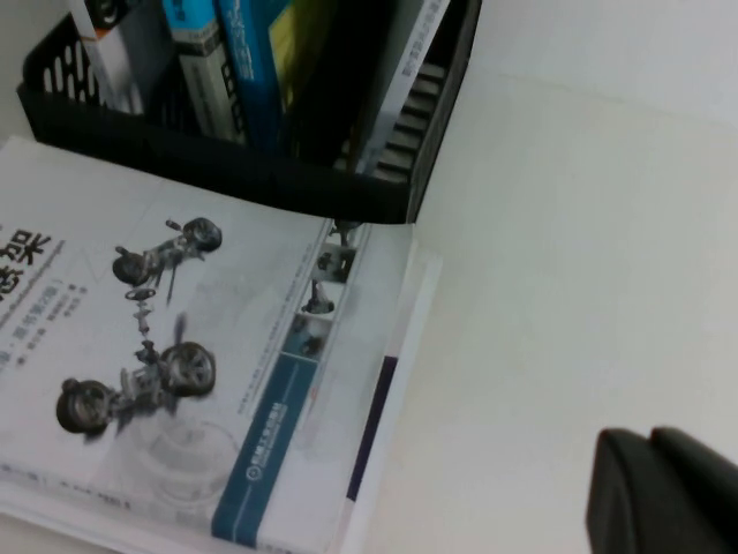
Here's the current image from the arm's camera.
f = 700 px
what's the gap in depth from the spot at pixel (107, 266) to the spot at pixel (265, 104)
Use centimetres. Roughly is fine. Digits only.
Answer: 6
what's the gap in depth from the spot at pixel (198, 450) to the spot at pixel (173, 130)
Use centimetres. Roughly is fine. Digits only.
Answer: 9
what's the gap in depth from the spot at pixel (264, 468) to the spot at pixel (280, 59)
Use centimetres. Roughly is fine. Digits only.
Answer: 13
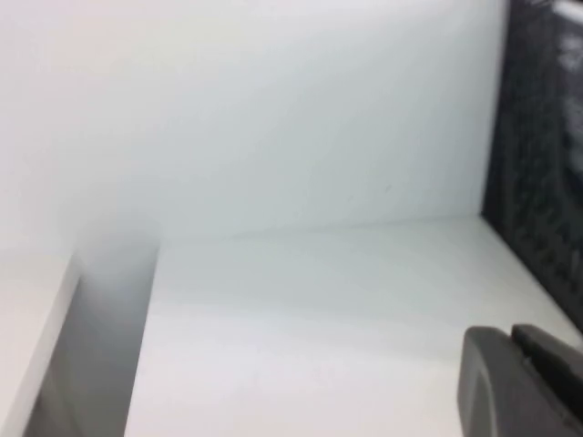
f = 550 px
what's the gap in depth from the spot at pixel (352, 278) to the spot at pixel (118, 319)
Use centimetres. Roughly is fine. Digits only.
Answer: 11
